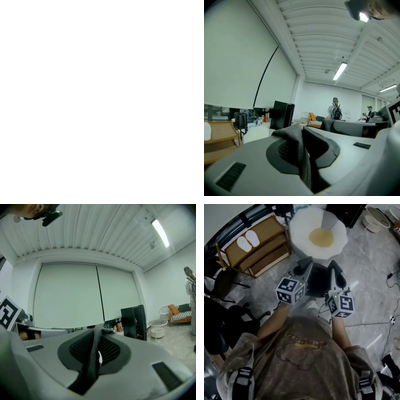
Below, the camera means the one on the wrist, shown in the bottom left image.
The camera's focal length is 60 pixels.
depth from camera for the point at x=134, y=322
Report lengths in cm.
Approximately 102.2 centimeters.
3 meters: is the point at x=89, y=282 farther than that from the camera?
No
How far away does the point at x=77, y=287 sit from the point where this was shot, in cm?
Somewhere near 137.2 centimeters.
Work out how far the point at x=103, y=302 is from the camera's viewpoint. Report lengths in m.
Estimated at 1.528 meters.
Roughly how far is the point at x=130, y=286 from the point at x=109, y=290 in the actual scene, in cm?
Roughly 103.9 centimeters.
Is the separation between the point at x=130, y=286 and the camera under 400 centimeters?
Yes
